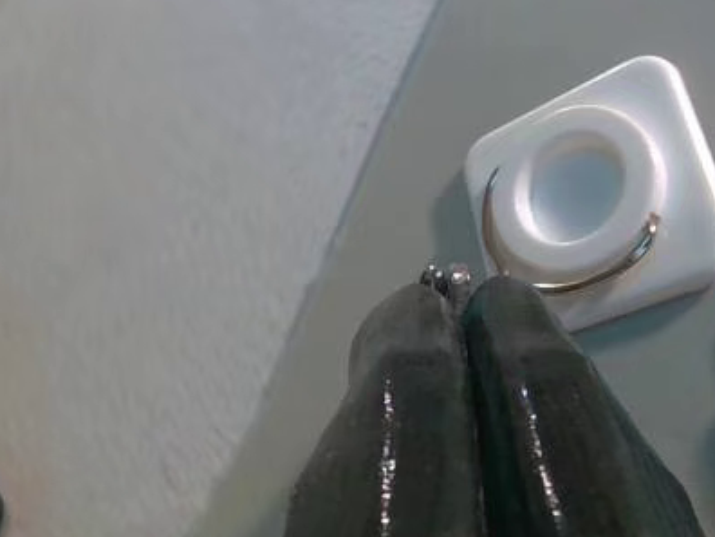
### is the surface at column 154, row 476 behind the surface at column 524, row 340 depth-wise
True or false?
True.

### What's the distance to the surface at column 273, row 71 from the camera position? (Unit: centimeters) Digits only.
20.5

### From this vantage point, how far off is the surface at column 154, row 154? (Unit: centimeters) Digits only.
23.0

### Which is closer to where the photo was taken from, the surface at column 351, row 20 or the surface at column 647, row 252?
surface at column 647, row 252

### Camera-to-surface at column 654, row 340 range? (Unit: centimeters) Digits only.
11.5

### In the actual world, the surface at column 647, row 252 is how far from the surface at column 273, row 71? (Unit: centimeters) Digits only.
12.3

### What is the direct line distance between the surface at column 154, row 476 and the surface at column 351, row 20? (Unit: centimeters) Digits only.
12.8

